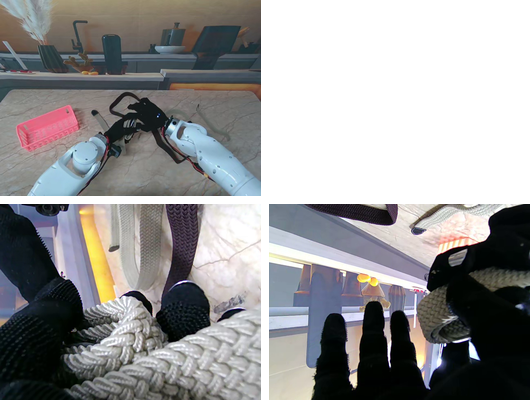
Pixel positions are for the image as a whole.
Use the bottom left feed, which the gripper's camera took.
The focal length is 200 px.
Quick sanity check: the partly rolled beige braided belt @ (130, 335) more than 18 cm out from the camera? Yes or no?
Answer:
no
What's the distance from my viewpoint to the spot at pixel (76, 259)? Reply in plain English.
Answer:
The spot at pixel (76, 259) appears at a camera distance of 68.5 cm.
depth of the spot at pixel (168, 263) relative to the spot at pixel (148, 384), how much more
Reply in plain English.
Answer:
The spot at pixel (168, 263) is farther from the camera than the spot at pixel (148, 384) by 23.8 cm.
